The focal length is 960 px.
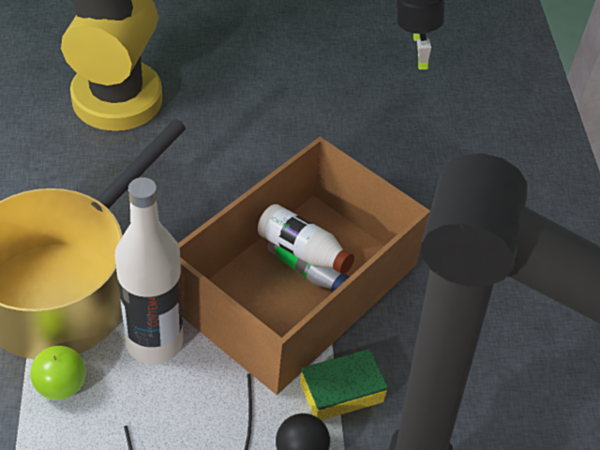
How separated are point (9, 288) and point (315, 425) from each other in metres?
0.473

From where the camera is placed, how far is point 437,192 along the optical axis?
733 millimetres

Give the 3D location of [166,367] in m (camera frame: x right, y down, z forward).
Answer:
(-0.174, 0.186, 1.260)

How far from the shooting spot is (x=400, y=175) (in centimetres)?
151.5

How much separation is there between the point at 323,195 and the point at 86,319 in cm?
41.7

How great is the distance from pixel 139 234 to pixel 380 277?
14.26 inches

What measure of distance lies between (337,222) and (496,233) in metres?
0.763

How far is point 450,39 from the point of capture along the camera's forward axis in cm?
174.4

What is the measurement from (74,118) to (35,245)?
0.271 m

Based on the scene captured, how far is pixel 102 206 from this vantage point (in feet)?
4.195

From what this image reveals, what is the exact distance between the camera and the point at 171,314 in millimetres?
1195

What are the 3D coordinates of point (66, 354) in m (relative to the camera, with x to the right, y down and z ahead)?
(-0.289, 0.160, 1.192)

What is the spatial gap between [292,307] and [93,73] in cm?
47.4

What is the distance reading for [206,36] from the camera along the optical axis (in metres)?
1.702

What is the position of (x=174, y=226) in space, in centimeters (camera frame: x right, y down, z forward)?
(-18.4, 0.2, 141.6)

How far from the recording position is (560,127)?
1613 mm

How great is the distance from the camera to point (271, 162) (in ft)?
4.966

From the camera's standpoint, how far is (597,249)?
726 mm
